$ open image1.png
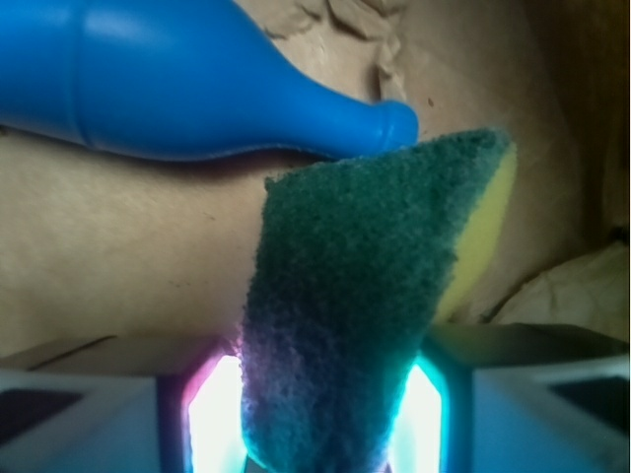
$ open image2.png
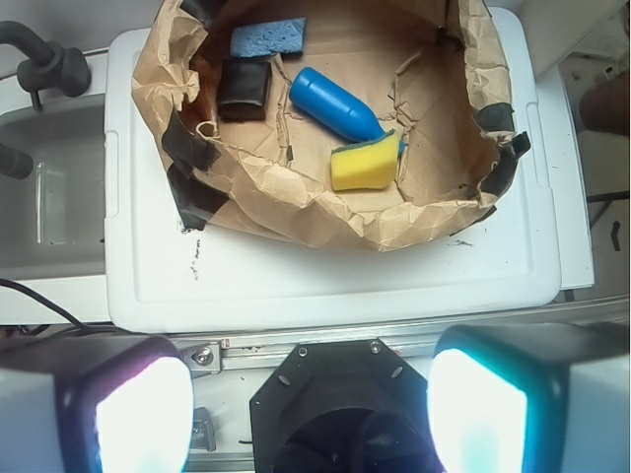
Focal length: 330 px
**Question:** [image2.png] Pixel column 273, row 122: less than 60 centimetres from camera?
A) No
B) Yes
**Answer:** B) Yes

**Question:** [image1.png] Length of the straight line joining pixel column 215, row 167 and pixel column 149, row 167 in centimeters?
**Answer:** 1.5 centimetres

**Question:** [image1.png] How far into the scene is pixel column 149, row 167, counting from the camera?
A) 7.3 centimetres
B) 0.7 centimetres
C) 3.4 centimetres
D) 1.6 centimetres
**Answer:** A) 7.3 centimetres

